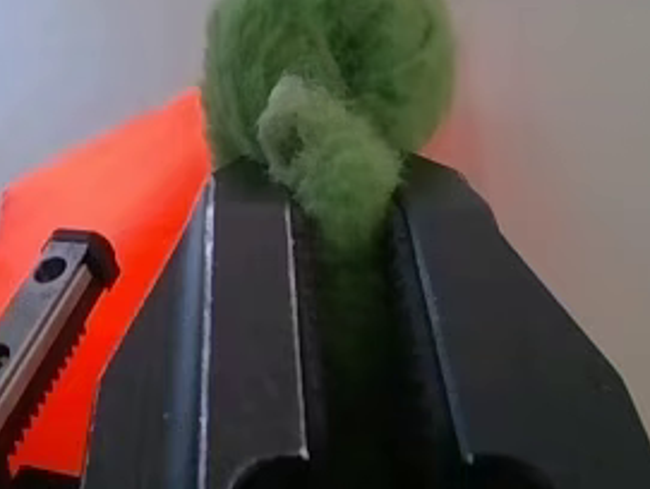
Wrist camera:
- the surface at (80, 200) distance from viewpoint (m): 0.305
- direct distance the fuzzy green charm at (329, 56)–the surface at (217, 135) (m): 0.014
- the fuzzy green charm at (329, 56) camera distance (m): 0.085
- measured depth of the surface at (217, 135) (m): 0.091
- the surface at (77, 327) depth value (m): 0.171
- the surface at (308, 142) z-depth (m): 0.080
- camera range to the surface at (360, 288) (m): 0.080
